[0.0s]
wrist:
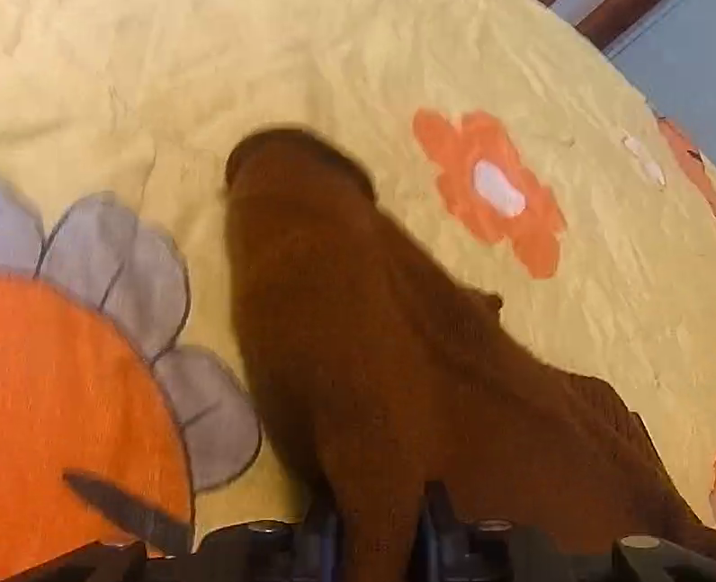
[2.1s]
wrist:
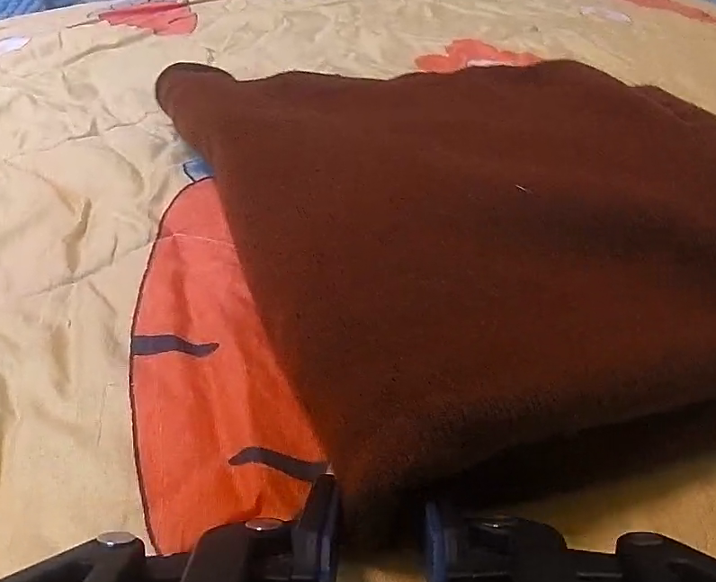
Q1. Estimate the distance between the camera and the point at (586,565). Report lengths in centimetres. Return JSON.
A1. {"result_cm": 9.1}

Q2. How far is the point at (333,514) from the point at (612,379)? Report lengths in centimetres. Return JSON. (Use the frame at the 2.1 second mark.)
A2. {"result_cm": 7.0}

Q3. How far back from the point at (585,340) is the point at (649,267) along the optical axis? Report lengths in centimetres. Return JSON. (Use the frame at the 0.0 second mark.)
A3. {"result_cm": 9.9}

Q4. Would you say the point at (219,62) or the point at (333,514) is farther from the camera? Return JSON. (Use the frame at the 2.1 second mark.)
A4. {"result": "point at (219,62)"}

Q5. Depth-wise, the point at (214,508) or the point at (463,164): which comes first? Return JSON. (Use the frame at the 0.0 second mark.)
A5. {"result": "point at (214,508)"}

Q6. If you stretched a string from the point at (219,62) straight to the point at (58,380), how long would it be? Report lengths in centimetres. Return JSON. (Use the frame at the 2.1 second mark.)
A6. {"result_cm": 29.8}

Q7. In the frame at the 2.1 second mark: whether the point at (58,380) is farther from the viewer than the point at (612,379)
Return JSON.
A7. {"result": true}

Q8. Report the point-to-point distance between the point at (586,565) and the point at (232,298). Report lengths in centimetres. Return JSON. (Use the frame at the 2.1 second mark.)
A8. {"result_cm": 15.5}

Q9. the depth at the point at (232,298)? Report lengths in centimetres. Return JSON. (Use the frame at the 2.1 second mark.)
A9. {"result_cm": 22.0}

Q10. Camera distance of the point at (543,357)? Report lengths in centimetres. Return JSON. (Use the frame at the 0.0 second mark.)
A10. {"result_cm": 25.0}

